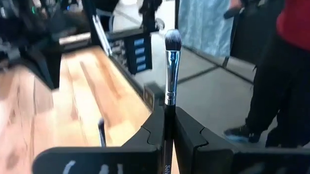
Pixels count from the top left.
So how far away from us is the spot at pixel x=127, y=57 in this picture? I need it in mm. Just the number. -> 718
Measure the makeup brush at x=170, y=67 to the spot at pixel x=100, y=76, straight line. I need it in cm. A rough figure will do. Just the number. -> 41
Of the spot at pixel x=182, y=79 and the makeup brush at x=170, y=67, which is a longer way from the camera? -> spot at pixel x=182, y=79
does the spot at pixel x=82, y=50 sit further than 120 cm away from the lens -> no
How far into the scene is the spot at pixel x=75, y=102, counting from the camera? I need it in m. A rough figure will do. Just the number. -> 0.38
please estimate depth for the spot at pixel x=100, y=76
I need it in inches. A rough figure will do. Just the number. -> 18
